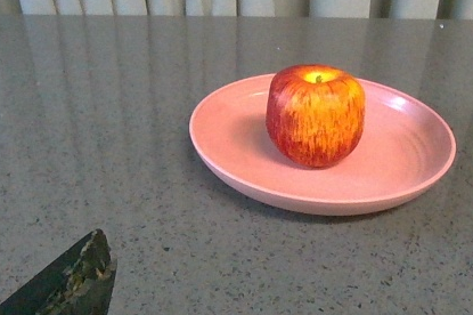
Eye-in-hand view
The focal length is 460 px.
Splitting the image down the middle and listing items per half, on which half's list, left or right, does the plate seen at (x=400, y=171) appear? right
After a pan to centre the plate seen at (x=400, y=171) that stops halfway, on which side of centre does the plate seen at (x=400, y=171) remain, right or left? right
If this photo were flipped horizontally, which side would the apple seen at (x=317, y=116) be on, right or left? left
